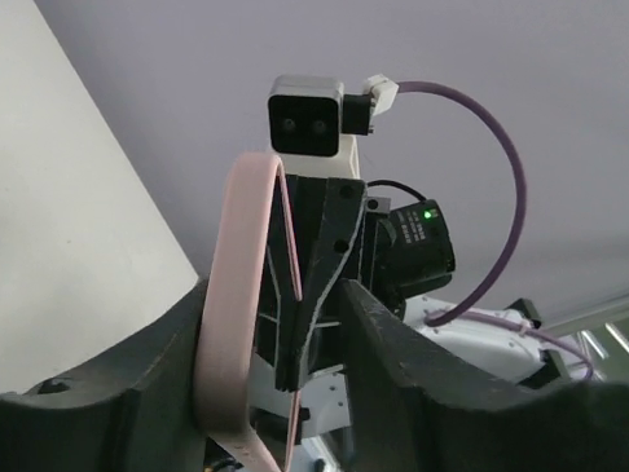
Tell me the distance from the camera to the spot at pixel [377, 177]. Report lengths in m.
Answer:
It's roughly 0.760 meters from the lens.
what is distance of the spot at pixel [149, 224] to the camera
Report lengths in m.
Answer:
0.690 meters, roughly.
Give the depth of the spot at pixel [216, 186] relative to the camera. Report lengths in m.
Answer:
The spot at pixel [216, 186] sits about 0.783 meters away.
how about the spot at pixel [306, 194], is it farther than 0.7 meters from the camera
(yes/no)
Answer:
No.
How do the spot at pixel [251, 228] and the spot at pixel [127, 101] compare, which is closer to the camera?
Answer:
The spot at pixel [251, 228], I think.
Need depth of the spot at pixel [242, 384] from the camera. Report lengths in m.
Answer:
Estimated at 0.107 meters.
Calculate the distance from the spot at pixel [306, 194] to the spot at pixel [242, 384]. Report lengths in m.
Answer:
The distance is about 0.192 meters.
